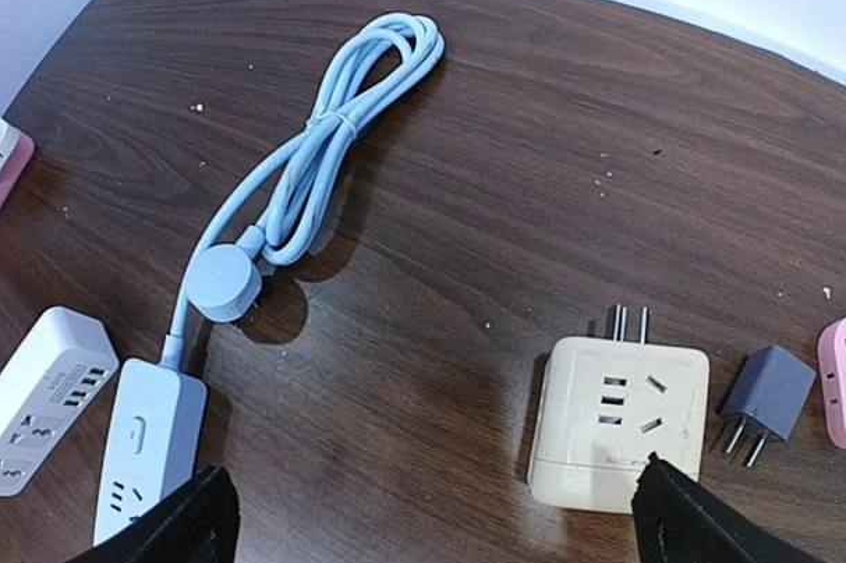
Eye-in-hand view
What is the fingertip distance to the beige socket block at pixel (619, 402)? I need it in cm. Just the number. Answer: 7.5
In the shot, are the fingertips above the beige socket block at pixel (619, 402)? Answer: no
